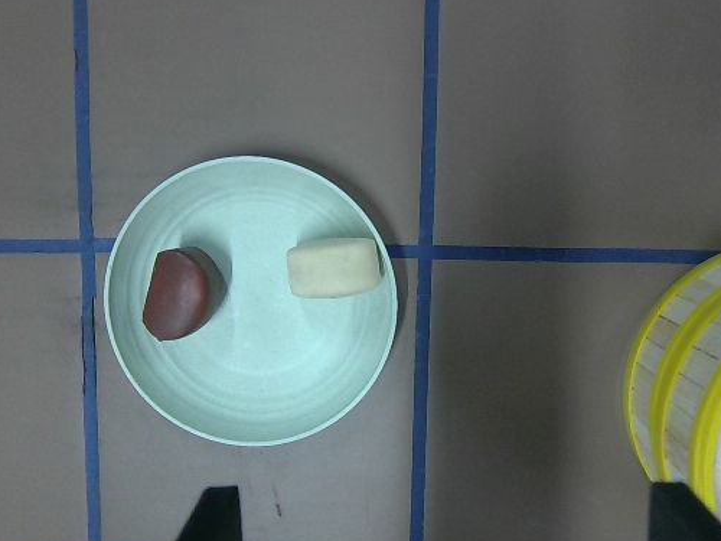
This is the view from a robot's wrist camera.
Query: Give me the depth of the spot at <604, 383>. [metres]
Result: Depth: 0.480 metres.
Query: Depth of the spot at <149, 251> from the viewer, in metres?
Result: Depth: 0.474 metres.
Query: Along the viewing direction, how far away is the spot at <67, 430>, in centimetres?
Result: About 51.2 centimetres.
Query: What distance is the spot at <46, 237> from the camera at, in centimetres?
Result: The depth is 49.4 centimetres.
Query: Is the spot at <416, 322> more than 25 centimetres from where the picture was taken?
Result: Yes
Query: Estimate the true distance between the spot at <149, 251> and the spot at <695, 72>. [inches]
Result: Best guess: 15.8 inches.
